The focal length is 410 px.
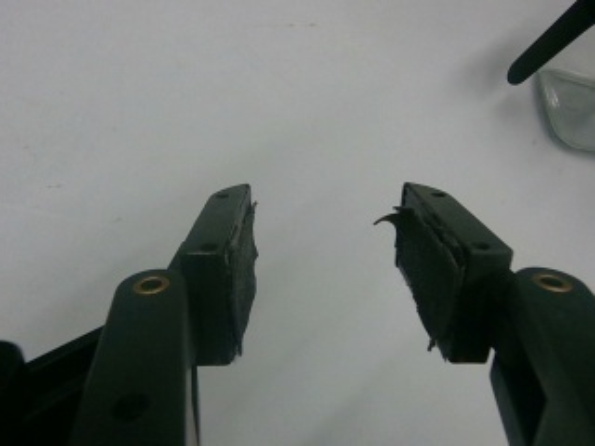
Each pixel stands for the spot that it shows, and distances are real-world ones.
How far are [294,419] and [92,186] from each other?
0.134 metres

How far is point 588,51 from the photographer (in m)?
0.296

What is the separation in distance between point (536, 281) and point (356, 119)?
0.555 feet

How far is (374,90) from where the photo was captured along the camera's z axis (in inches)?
9.42

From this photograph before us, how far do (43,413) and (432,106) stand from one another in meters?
0.239

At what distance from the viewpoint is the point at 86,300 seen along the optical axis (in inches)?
6.38

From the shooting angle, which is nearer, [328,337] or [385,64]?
[328,337]

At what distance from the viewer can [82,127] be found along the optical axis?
194mm

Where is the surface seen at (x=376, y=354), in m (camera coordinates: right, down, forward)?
(0.034, 0.057, 0.176)

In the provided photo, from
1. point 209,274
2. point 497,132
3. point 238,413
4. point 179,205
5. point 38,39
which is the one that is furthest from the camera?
point 497,132

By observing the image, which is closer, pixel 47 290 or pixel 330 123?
pixel 47 290

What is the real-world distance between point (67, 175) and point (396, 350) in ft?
0.550

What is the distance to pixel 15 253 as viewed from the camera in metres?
0.164

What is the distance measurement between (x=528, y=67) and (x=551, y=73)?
55mm

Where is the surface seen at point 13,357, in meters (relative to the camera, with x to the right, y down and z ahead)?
(-0.043, 0.021, 0.061)

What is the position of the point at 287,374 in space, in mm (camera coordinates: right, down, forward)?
(-4, 62, 165)

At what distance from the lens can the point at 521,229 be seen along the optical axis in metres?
0.219

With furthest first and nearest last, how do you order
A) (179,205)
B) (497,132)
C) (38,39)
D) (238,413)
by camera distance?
(497,132) > (38,39) > (179,205) > (238,413)

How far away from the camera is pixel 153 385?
55 mm

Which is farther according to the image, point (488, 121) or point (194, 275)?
point (488, 121)

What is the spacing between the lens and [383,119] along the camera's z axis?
0.231 metres

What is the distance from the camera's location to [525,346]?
66 mm

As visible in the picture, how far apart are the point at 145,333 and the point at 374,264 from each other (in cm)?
14.3
